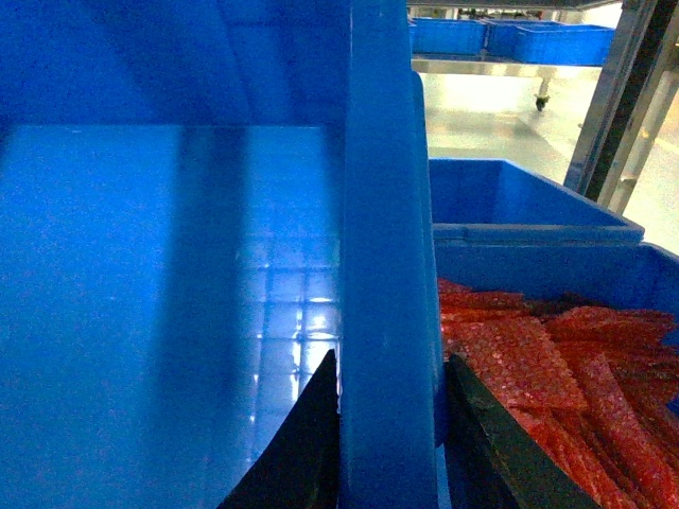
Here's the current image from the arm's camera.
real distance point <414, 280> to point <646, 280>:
56.9 cm
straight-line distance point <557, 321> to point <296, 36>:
39.6 cm
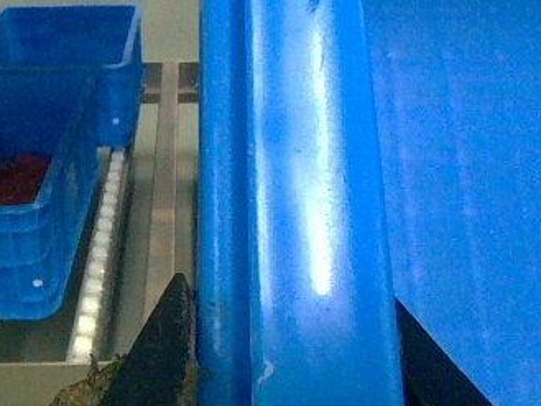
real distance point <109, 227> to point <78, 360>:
26.0 cm
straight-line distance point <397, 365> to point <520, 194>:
19.8 cm
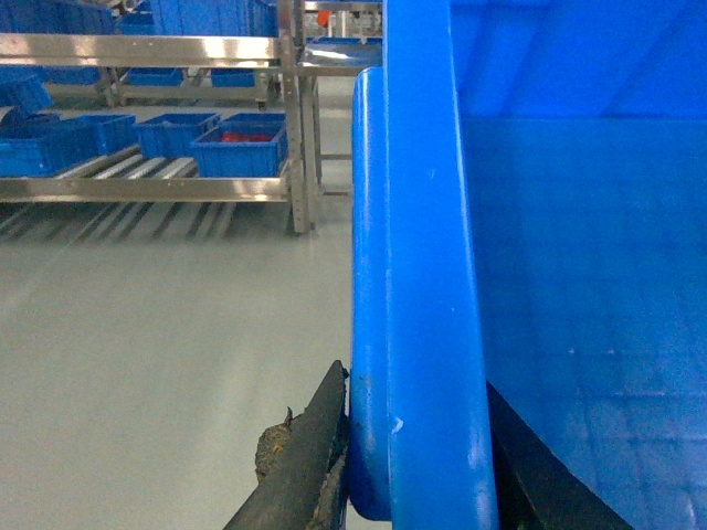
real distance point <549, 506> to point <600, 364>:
19.6 cm
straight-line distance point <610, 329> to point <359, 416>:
20.8 cm
